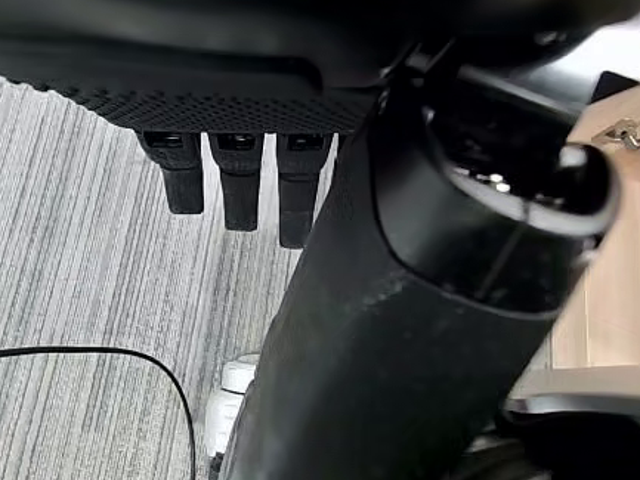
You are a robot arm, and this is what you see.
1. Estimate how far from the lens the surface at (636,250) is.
Roughly 70.9 cm.
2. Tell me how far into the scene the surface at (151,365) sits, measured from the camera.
60.1 cm from the camera.
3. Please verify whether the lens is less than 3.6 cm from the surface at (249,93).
No.
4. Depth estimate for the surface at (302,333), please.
7.5 cm.
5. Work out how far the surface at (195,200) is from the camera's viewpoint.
It's roughly 16.7 cm from the lens.
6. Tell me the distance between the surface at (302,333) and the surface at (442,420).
It comes to 2.5 cm.
